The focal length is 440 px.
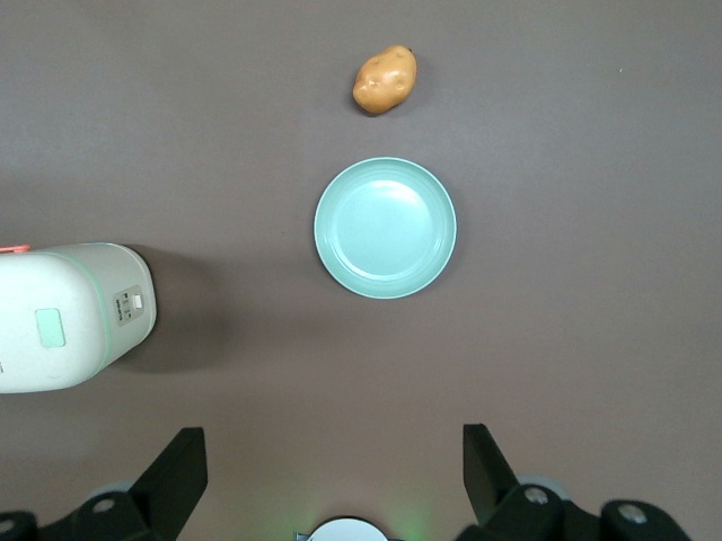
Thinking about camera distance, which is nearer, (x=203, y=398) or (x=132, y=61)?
(x=132, y=61)

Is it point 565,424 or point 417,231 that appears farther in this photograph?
point 565,424

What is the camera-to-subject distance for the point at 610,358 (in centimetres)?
65.8

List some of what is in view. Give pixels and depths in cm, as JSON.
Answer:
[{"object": "small white button", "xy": [137, 302], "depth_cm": 58.1}, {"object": "rice cooker", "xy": [67, 317], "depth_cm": 47.5}]

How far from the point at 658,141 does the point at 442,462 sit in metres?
0.574

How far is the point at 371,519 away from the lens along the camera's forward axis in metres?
0.712

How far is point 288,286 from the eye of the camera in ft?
2.124

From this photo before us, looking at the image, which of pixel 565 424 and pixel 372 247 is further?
pixel 565 424

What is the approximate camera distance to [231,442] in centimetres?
69.3

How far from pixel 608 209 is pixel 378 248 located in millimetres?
335

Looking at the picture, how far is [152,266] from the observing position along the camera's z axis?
2.118 feet

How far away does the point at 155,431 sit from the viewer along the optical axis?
692 mm

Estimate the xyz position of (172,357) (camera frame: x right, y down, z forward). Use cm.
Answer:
(-30.0, 13.4, 67.0)

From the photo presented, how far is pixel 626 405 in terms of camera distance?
2.200 ft

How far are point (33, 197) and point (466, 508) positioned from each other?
82.3cm

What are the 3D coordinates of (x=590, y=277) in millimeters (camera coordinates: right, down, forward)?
(331, 9, 637)

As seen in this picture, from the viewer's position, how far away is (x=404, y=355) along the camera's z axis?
66.2 centimetres

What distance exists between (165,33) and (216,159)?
0.592 ft
